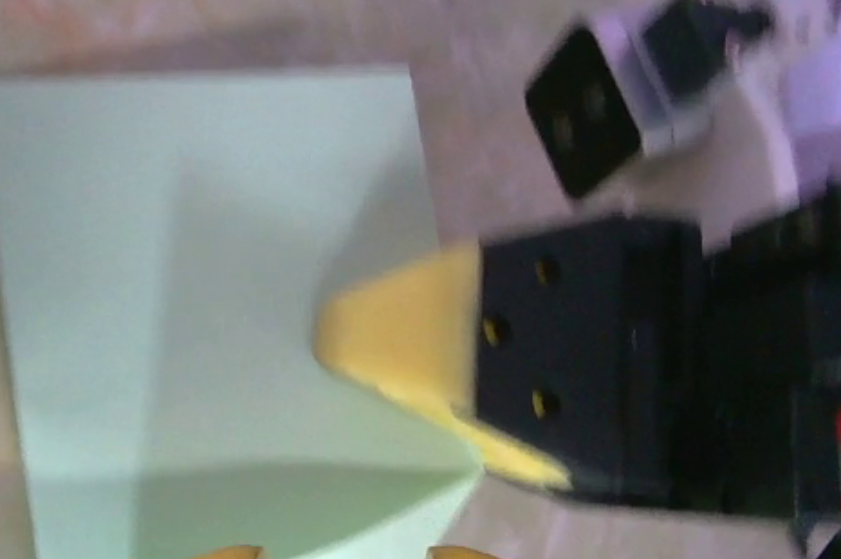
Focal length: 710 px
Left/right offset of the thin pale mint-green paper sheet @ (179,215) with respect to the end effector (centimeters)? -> For the fingers to line up with the thin pale mint-green paper sheet @ (179,215), the hand should shift 3.9 centimeters left.
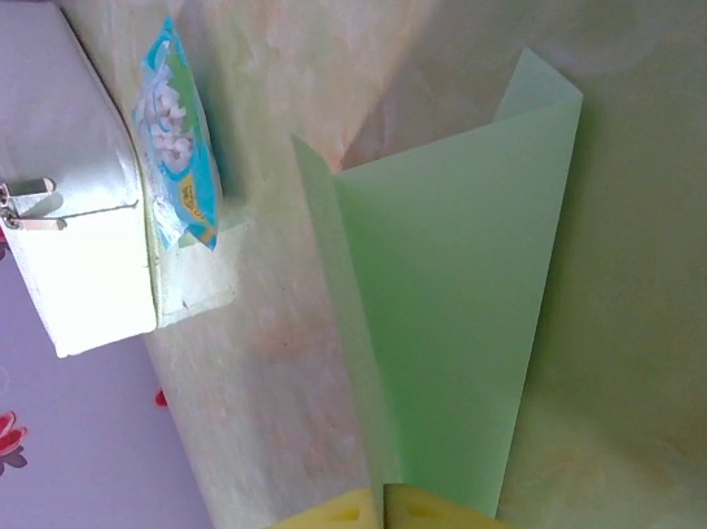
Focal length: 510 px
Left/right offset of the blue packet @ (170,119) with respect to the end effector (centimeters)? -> For the fingers to line up with the blue packet @ (170,119), the hand should shift 9.1 centimeters left.
